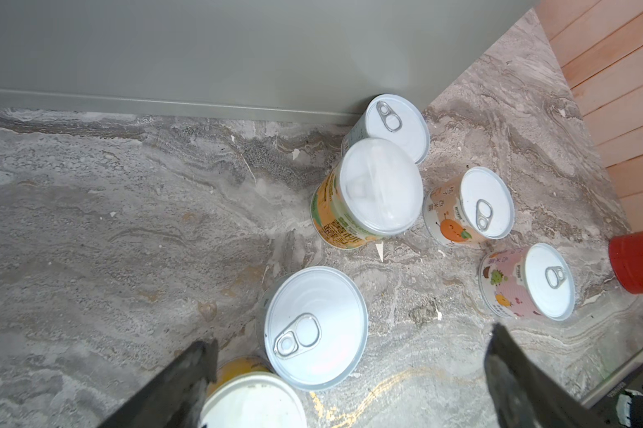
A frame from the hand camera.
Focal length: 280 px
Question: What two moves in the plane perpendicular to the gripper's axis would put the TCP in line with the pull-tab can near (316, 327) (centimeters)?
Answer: Move 1.9cm left and 7.8cm down.

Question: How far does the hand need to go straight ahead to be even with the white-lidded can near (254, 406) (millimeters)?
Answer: Approx. 29mm.

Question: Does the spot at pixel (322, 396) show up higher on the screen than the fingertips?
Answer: No.

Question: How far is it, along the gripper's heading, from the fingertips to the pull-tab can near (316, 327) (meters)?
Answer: Still 0.074m.

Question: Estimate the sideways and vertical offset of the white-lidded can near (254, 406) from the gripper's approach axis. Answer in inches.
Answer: Move the gripper 2.0in left and 3.2in down.

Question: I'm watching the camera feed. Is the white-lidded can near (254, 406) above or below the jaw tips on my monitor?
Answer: In the picture, the white-lidded can near (254, 406) is below the jaw tips.

